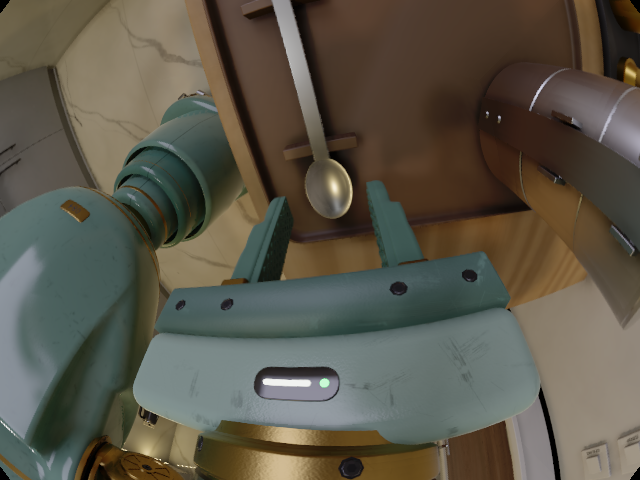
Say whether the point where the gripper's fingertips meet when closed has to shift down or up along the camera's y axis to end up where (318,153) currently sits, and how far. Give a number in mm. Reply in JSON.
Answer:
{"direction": "up", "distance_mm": 31}

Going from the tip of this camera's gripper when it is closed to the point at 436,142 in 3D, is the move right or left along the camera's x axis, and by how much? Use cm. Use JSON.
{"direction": "right", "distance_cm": 8.1}

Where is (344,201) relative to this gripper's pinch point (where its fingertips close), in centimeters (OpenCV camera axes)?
(1.2, -0.3, 1.9)

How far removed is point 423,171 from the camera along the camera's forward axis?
165mm

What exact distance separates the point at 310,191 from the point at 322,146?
1.36 inches

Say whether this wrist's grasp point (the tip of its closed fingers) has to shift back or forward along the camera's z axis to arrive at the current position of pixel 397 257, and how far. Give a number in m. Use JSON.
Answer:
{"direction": "back", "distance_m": 0.067}

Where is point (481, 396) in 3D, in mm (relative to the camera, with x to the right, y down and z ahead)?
(31, 30, 31)

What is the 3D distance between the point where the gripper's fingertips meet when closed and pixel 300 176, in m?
0.04

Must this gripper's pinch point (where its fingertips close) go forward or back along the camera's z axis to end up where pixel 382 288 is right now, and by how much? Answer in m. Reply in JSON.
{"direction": "back", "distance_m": 0.091}

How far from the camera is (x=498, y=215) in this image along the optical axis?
0.19 meters

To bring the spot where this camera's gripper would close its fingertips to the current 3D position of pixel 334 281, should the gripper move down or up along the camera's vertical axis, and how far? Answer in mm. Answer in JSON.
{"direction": "down", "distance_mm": 36}

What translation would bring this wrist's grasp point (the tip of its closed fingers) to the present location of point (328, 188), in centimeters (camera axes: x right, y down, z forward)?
(0.1, -1.3, 1.7)

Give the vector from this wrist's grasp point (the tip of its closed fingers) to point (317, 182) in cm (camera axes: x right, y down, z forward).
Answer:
(-0.7, -1.6, 1.3)

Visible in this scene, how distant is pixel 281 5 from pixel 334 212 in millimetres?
148

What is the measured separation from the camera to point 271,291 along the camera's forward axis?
6.8 centimetres

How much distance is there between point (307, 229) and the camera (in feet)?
0.67

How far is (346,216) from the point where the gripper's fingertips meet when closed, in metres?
0.05

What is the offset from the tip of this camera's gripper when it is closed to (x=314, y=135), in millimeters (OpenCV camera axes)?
(-9, -41, -12)

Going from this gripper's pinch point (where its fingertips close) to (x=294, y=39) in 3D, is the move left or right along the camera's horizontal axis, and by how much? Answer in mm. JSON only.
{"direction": "left", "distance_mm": 20}
